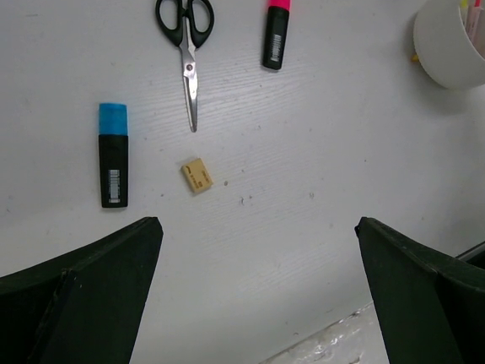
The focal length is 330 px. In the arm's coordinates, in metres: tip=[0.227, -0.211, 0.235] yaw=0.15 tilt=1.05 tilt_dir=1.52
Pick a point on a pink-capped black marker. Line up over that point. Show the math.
Pink-capped black marker: at (274, 26)
Spot straight below the gripper: (198, 226)
Error right in the picture ≈ 0.081 m
Error up in the picture ≈ 0.239 m
Picture right, in the arm's axes = (cos(yaw), sin(yaw)) = (cos(0.15), sin(0.15)) = (0.989, 0.149)
Picture up, in the arm's axes = (-sin(yaw), cos(yaw)) = (-0.149, 0.989)
Move = error right × picture right + error up × picture up = 0.081 × (0.989, 0.149) + 0.239 × (-0.149, 0.989) = (0.044, 0.248) m
Target = tip + move = (0.227, -0.211) + (0.044, 0.248) = (0.271, 0.037) m
Length of the move = √(0.044² + 0.248²) = 0.252 m
Lined up to begin with (within 0.02 m)? 0.252 ≥ 0.02, so no
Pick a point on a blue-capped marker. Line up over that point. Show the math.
Blue-capped marker: at (113, 155)
Spot straight below the gripper: (198, 226)
Error right in the picture ≈ -0.087 m
Error up in the picture ≈ 0.070 m
Picture right, in the arm's axes = (cos(yaw), sin(yaw)) = (cos(0.15), sin(0.15)) = (0.989, 0.149)
Picture up, in the arm's axes = (-sin(yaw), cos(yaw)) = (-0.149, 0.989)
Move = error right × picture right + error up × picture up = -0.087 × (0.989, 0.149) + 0.070 × (-0.149, 0.989) = (-0.096, 0.056) m
Target = tip + move = (0.227, -0.211) + (-0.096, 0.056) = (0.131, -0.155) m
Length of the move = √((-0.096)² + 0.056²) = 0.111 m
Lined up to begin with (within 0.02 m)? 0.111 ≥ 0.02, so no
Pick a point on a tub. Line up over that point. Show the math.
Tub: at (455, 48)
Spot straight below the gripper: (198, 226)
Error right in the picture ≈ 0.304 m
Error up in the picture ≈ 0.222 m
Picture right, in the arm's axes = (cos(yaw), sin(yaw)) = (cos(0.15), sin(0.15)) = (0.989, 0.149)
Picture up, in the arm's axes = (-sin(yaw), cos(yaw)) = (-0.149, 0.989)
Move = error right × picture right + error up × picture up = 0.304 × (0.989, 0.149) + 0.222 × (-0.149, 0.989) = (0.268, 0.265) m
Target = tip + move = (0.227, -0.211) + (0.268, 0.265) = (0.495, 0.054) m
Length of the move = √(0.268² + 0.265²) = 0.377 m
Lined up to begin with (within 0.02 m)? 0.377 ≥ 0.02, so no
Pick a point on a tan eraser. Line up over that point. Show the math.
Tan eraser: at (195, 177)
Spot straight below the gripper: (198, 226)
Error right in the picture ≈ -0.005 m
Error up in the picture ≈ 0.053 m
Picture right, in the arm's axes = (cos(yaw), sin(yaw)) = (cos(0.15), sin(0.15)) = (0.989, 0.149)
Picture up, in the arm's axes = (-sin(yaw), cos(yaw)) = (-0.149, 0.989)
Move = error right × picture right + error up × picture up = -0.005 × (0.989, 0.149) + 0.053 × (-0.149, 0.989) = (-0.013, 0.052) m
Target = tip + move = (0.227, -0.211) + (-0.013, 0.052) = (0.214, -0.159) m
Length of the move = √((-0.013)² + 0.052²) = 0.054 m
Lined up to begin with (within 0.02 m)? 0.054 ≥ 0.02, so no
